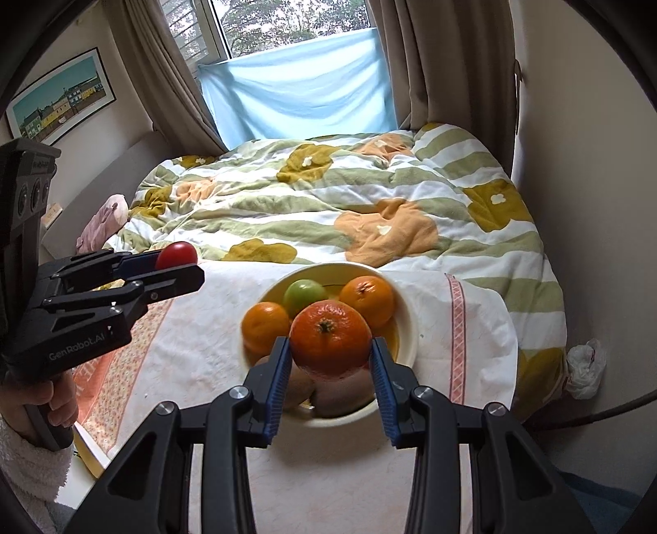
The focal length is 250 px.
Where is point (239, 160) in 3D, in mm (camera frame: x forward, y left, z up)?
(1148, 467, 629)

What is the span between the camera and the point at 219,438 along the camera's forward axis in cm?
5.5

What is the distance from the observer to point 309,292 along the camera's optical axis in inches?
10.65

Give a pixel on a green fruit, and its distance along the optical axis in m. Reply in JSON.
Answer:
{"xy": [306, 294], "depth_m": 0.270}

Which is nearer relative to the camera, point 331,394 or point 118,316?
point 118,316

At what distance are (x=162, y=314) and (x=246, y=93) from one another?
1428 millimetres

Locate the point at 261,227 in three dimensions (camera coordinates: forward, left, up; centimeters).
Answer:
(76.2, 21.2, 16.8)

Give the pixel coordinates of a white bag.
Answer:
(583, 366)

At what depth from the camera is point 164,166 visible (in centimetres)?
110.9

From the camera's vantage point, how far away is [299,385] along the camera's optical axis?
0.203 m

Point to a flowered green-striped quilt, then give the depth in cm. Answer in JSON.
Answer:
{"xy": [329, 197], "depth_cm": 75.9}

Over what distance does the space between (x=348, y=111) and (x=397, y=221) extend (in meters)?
0.940

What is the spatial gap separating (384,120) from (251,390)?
1436mm

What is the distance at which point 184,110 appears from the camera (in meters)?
1.067

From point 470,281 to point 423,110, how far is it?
80.8 cm

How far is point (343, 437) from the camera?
217mm

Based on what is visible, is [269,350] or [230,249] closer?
[269,350]

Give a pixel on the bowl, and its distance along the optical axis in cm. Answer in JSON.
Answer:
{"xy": [405, 325], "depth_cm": 25.6}

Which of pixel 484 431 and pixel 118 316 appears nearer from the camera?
pixel 484 431

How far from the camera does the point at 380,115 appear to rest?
3.695ft

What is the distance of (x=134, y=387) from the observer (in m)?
0.291
